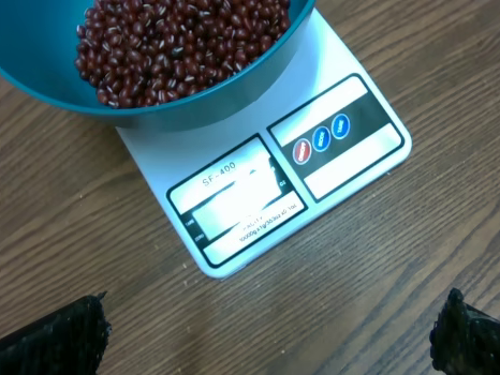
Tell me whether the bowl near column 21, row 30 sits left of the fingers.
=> Yes
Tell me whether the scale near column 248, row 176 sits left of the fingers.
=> Yes
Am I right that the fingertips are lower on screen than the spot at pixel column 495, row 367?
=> No.
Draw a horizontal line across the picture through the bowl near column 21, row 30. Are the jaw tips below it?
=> Yes.
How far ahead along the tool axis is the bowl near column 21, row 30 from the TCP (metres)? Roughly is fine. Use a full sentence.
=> The approach depth from the fingertips to the bowl near column 21, row 30 is about 0.12 m.
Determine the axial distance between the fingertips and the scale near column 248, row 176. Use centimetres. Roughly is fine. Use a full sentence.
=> The along-axis distance from the fingertips to the scale near column 248, row 176 works out to 12 cm.
